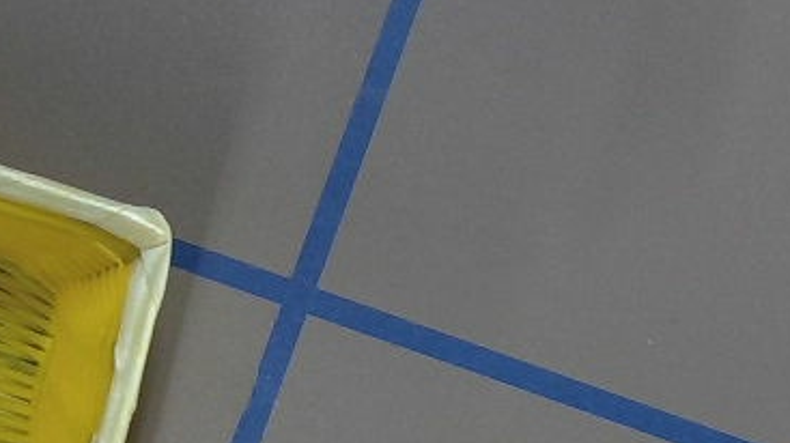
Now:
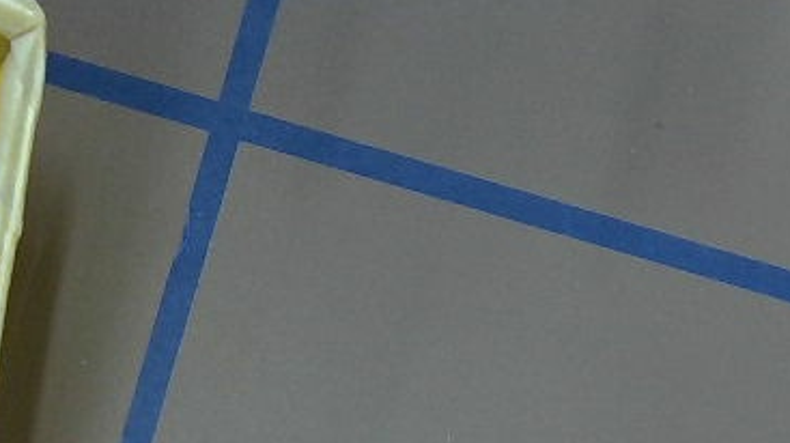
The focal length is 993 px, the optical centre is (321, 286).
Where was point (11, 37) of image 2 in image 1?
[143, 248]
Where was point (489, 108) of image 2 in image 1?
[526, 297]
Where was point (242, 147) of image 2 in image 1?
[309, 319]
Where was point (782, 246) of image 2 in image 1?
[775, 430]
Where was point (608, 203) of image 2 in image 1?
[625, 385]
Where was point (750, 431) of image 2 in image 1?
out of view
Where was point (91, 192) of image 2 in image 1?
[173, 352]
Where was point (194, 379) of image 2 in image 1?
out of view
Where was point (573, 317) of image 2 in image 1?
out of view
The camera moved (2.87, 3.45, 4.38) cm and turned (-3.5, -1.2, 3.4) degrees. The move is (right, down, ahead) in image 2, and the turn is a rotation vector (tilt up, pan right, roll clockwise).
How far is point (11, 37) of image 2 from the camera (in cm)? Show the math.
Match in image 1: (143, 248)
Lens distortion: small
Without the rotation = (143, 248) rotated by (3.5, 1.2, -3.4) degrees = (160, 197)
Disparity in y = 197 - 37 = 160 px
Pixels from centre = 197 - 286 = -89 px
Depth = (focal length * move down - pixels from centre * move ahead) / disparity = (993 * 3.45 - (-89) * 4.38) / 160 = (3425.85 - (-389.82)) / 160 = 3815.67 / 160 = 23.8 cm
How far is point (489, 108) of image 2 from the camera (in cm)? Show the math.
Match in image 1: (526, 297)
Lens distortion: small
Without the rotation = (526, 297) rotated by (3.5, 1.2, -3.4) degrees = (547, 223)
Disparity in y = 223 - 108 = 115 px
Pixels from centre = 223 - 286 = -63 px
Depth = (focal length * move down - pixels from centre * move ahead) / disparity = (993 * 3.45 - (-63) * 4.38) / 115 = (3425.85 - (-275.94)) / 115 = 3701.79 / 115 = 32.2 cm
